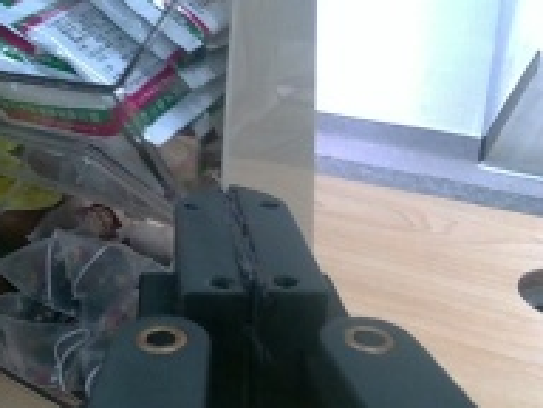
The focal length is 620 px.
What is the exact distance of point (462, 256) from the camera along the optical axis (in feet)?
1.47

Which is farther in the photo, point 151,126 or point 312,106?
point 312,106

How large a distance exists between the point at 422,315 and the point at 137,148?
9.43 inches

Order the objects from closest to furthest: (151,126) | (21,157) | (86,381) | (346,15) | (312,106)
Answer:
1. (151,126)
2. (86,381)
3. (21,157)
4. (312,106)
5. (346,15)

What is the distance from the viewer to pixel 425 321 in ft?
1.28

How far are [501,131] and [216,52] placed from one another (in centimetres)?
191.8

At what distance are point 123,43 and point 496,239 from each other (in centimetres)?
32.8

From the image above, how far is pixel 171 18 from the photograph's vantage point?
222 millimetres

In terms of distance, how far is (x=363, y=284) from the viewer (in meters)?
0.42

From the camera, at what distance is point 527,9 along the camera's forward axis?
202.7 centimetres

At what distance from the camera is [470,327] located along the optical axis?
15.29 inches

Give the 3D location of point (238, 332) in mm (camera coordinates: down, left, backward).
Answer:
(17, 5, -82)

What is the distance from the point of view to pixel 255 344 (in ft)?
0.27

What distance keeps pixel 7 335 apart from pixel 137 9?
0.17 m

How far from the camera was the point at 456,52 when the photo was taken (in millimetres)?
1812

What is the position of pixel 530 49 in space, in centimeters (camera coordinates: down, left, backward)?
(-53.2, -87.5, -227.4)

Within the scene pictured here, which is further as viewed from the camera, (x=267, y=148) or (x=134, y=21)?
(x=267, y=148)

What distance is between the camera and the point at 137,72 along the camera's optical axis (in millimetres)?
216

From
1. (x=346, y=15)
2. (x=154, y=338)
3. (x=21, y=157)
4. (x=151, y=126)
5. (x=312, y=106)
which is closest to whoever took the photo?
(x=154, y=338)

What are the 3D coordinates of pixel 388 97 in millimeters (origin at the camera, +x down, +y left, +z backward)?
(-323, -346, -1946)

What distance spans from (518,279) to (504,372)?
88mm

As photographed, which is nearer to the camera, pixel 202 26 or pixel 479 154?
pixel 202 26

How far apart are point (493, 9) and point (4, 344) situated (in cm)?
170.1
